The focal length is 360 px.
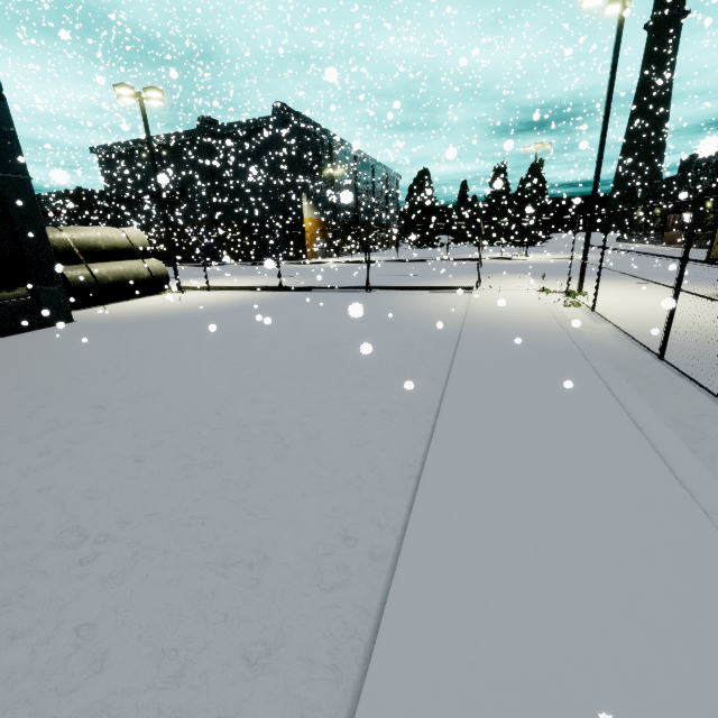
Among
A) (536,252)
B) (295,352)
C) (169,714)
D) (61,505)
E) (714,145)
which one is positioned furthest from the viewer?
(536,252)

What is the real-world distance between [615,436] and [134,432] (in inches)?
261

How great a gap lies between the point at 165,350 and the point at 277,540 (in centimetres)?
789

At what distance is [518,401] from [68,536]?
18.9 feet

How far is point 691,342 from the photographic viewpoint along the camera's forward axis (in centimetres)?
828

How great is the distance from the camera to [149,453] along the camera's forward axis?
4.82 m

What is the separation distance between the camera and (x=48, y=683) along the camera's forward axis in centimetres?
231

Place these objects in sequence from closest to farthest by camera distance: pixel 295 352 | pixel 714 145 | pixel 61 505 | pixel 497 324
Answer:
1. pixel 714 145
2. pixel 61 505
3. pixel 295 352
4. pixel 497 324

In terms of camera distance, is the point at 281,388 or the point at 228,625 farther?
the point at 281,388

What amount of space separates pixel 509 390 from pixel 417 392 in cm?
150

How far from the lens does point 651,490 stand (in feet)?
11.5

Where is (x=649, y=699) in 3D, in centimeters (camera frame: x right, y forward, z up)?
(159, 197, -187)

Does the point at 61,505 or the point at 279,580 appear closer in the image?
the point at 279,580

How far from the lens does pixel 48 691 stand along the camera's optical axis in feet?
7.45

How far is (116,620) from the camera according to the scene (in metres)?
2.67

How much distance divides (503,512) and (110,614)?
332 cm

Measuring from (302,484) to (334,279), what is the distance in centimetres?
1963

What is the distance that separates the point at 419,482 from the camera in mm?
4008

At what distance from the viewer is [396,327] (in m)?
10.9

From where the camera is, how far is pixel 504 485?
3.70 meters

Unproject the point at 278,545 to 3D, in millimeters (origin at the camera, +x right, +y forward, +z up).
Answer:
(-732, 3275, -1704)

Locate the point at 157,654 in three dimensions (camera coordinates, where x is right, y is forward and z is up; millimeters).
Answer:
(-1372, 2445, -2014)

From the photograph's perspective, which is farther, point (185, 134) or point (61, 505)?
point (185, 134)
